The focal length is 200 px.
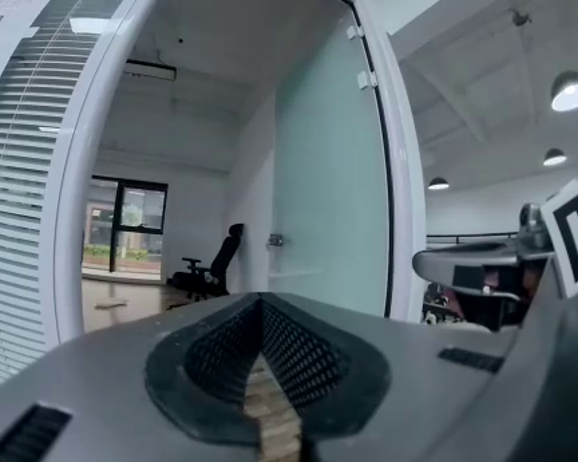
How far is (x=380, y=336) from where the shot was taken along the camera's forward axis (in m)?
0.073

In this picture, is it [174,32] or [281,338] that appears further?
[174,32]

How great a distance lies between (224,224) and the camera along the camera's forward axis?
3.424 metres

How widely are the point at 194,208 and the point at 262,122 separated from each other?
6.763ft

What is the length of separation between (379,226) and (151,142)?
363.2 cm

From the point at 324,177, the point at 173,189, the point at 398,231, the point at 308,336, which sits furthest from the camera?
the point at 173,189

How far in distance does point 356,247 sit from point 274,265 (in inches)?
33.02

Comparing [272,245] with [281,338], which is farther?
[272,245]

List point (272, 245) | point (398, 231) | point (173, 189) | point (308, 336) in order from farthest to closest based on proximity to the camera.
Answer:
point (173, 189)
point (272, 245)
point (398, 231)
point (308, 336)

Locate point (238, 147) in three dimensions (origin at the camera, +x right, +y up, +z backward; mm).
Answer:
(-791, 1327, -2976)

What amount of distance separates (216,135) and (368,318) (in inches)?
150.80

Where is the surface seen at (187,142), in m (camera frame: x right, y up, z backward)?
(-1.765, 1.525, -3.021)

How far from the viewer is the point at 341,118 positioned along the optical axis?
0.974 m

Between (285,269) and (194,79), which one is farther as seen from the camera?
(194,79)

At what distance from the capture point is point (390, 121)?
740mm

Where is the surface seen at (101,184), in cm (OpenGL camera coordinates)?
(-340.4, 71.8, -266.9)

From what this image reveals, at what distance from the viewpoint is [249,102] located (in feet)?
8.692

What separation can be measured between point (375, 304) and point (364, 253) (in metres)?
0.214

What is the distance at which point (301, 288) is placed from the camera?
128.9 cm

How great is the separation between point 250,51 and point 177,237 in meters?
3.197

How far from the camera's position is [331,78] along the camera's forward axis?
3.327 feet

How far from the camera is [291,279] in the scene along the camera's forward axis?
4.617ft

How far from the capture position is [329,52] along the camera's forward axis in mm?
992
